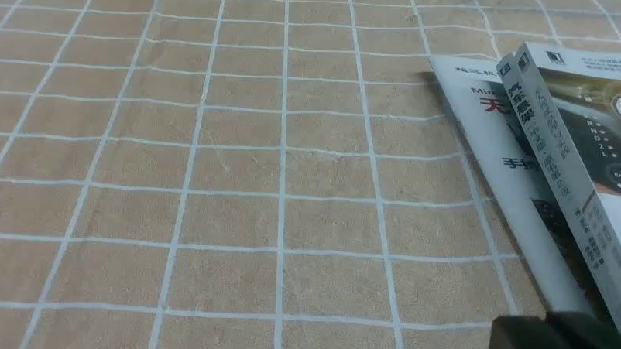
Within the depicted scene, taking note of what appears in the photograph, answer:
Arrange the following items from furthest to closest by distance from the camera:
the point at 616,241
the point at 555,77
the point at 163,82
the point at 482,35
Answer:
1. the point at 482,35
2. the point at 163,82
3. the point at 555,77
4. the point at 616,241

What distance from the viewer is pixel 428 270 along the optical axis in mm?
334

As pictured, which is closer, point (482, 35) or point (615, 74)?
point (615, 74)

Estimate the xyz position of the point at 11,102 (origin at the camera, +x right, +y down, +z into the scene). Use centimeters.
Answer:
(-18.7, -4.5, 43.2)

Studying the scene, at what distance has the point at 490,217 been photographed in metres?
0.37

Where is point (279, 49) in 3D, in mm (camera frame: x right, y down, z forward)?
(-23, -90, 503)

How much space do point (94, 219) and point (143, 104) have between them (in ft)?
0.36

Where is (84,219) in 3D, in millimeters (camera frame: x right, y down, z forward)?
(-115, 23, 350)

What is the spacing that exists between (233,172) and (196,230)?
0.05 m

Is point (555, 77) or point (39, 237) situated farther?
point (555, 77)

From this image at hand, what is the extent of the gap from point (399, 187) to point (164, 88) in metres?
0.17

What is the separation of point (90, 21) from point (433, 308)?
35.3cm

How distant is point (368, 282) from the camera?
1.069 feet

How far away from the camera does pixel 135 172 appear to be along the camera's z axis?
1.260 ft

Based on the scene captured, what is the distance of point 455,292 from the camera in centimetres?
32.4

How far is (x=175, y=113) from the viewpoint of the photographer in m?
0.43

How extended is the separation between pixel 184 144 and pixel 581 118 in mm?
218

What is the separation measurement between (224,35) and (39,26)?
13.8 cm

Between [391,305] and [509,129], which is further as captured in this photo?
[509,129]

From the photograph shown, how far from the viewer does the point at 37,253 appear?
1.079ft

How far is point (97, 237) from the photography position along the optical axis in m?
0.34

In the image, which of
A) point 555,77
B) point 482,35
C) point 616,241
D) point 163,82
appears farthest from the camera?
point 482,35

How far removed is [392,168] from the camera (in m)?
0.40
